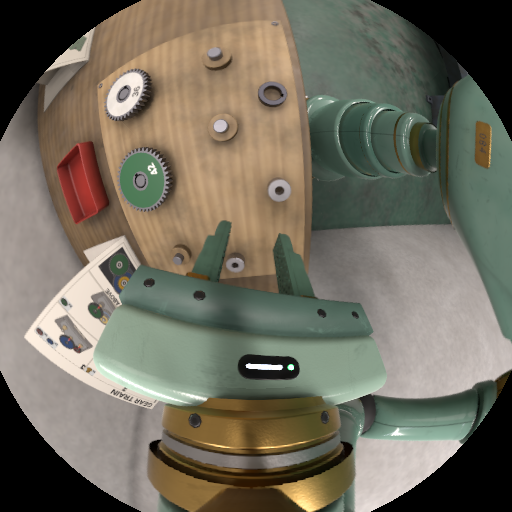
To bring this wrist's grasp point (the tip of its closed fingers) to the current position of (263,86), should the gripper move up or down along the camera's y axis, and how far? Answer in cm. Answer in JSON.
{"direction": "up", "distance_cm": 16.5}

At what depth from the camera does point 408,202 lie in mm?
1006

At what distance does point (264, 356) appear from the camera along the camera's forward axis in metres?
0.044

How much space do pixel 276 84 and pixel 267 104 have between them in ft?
0.094

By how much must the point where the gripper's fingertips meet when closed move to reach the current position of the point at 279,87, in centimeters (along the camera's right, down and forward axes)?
(2.8, -16.5, -3.5)

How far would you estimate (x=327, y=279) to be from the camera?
2.620 ft

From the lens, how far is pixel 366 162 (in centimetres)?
37.1

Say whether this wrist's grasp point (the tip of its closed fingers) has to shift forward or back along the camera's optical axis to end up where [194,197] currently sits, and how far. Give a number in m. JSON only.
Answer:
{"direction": "forward", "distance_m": 0.055}

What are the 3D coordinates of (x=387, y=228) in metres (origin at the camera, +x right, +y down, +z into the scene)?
(1.122, -0.235, 1.124)

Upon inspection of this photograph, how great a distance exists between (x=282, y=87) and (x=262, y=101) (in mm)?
29

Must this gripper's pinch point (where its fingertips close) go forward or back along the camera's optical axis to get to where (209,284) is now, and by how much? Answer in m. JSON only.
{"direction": "back", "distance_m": 0.088}

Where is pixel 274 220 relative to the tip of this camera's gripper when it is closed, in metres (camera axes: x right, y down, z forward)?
(0.028, -0.031, 0.077)

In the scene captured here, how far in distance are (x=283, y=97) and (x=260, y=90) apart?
0.026 m

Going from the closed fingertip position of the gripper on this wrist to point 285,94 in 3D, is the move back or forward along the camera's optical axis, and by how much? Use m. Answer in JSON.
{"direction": "back", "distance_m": 0.030}

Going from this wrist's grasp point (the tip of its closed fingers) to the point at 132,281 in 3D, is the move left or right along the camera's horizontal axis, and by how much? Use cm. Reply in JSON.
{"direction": "left", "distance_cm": 4.5}

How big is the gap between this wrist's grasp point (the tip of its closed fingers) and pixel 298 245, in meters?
0.121

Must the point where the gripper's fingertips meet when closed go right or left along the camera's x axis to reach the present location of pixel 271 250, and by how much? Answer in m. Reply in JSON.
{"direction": "right", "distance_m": 0.026}

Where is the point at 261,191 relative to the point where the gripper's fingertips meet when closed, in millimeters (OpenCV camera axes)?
(10, -65, 53)

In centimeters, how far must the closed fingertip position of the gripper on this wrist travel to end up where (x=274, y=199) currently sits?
7.1

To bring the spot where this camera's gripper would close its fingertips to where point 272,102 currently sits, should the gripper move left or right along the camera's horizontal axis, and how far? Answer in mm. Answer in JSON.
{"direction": "right", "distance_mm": 20}
